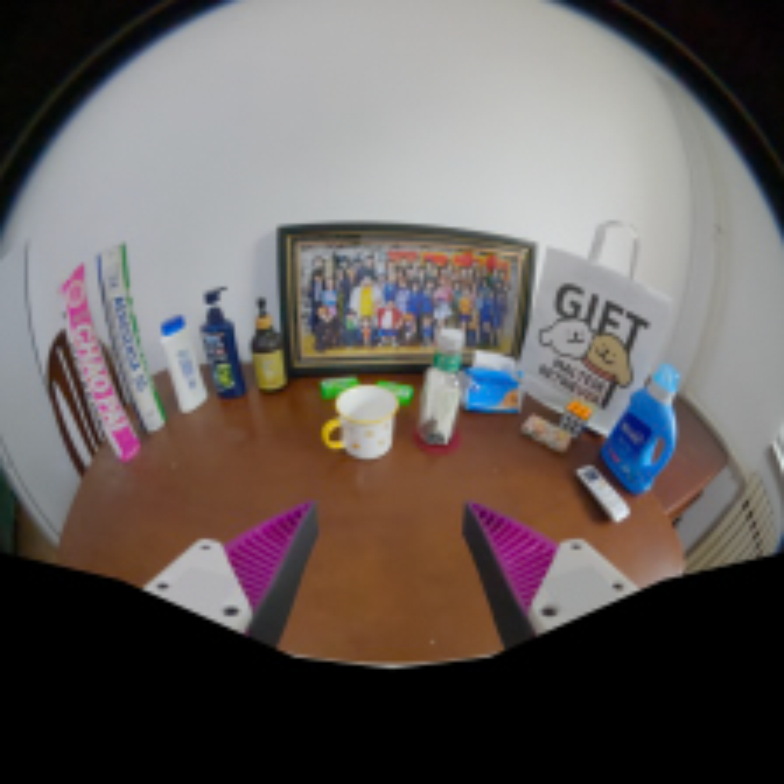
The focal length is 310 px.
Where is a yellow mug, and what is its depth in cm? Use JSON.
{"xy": [369, 421], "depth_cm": 44.0}
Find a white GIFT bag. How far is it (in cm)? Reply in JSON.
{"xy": [596, 334], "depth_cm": 50.9}
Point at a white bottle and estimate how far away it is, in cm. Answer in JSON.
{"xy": [183, 365], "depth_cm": 50.9}
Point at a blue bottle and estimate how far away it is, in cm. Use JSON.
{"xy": [649, 421], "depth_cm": 38.7}
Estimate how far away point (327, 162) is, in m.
0.52
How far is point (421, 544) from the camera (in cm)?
37.1
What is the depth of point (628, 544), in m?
0.34
